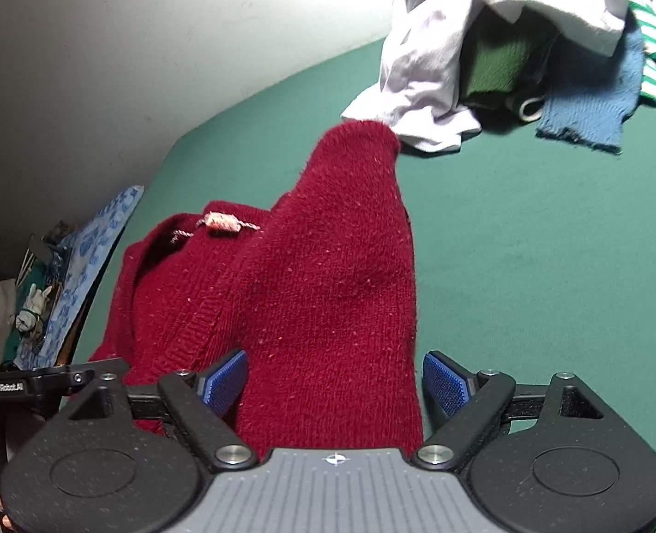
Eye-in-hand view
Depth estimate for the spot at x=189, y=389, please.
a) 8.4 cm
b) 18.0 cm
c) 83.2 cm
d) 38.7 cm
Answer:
a
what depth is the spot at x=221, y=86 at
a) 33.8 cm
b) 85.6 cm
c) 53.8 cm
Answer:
c
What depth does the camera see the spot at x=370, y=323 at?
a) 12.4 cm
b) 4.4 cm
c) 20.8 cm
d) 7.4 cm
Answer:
a
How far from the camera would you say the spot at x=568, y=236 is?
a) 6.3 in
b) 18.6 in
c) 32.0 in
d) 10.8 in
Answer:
a
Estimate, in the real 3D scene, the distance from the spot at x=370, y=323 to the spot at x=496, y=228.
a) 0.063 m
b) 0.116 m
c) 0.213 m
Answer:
b
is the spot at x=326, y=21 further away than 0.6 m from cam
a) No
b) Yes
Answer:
a
